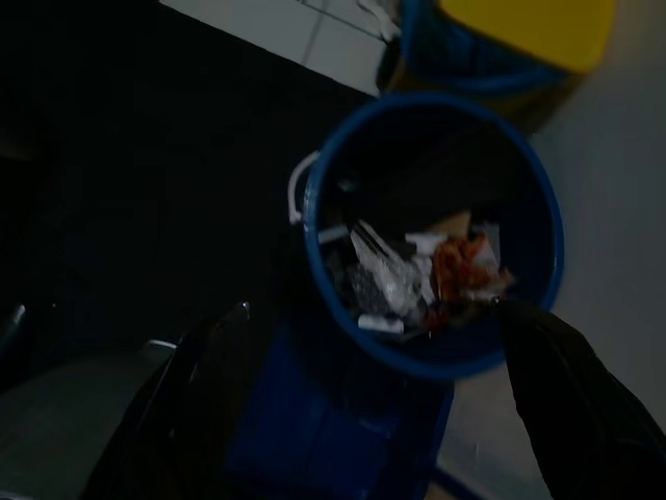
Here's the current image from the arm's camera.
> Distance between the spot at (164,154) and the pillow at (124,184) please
I'd need a view that shows the pillow, and this one doesn't.
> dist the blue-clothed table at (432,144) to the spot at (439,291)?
No blue-clothed table in view, so I can't say.
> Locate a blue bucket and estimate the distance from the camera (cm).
(551,229), 34.6 centimetres
